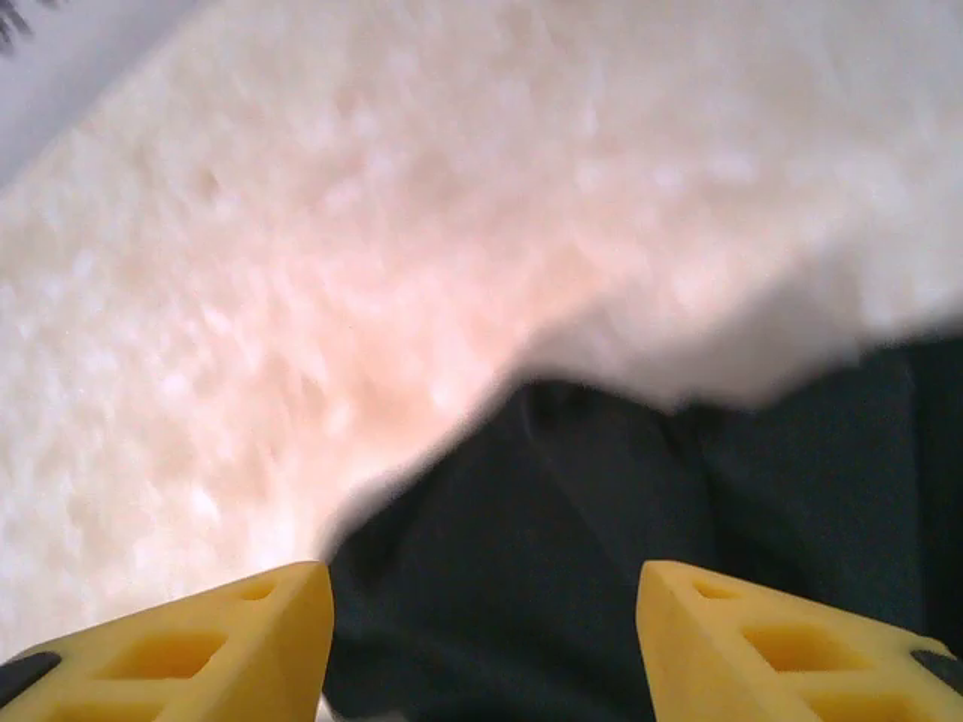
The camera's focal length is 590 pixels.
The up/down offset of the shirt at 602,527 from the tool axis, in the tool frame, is 5.4 cm down.
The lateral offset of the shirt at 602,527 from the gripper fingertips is 3.8 cm to the right.
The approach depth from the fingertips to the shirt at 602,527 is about 7.7 cm.
